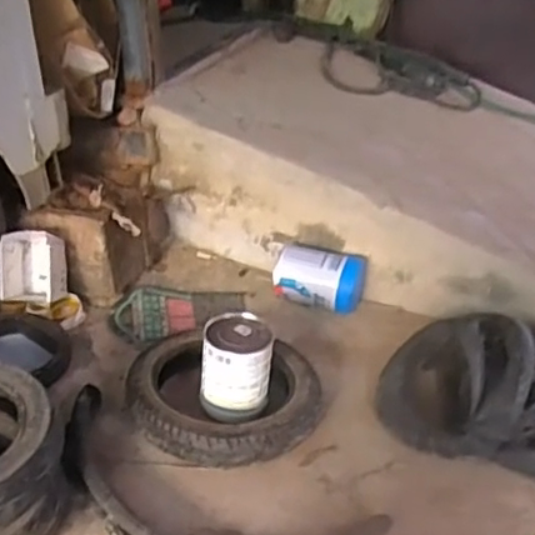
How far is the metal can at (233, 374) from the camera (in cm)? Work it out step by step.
Opposite edges: (240, 311), (234, 422)
Physical size: about 21.1 cm
Apparent size = sqrt((240 - 234)^2 + (422 - 311)^2) = 111 px
Focal length: about 730 px
Depth = focal length * physical size / apparent size = 730 * 21.1 / 111 = 138.8 cm
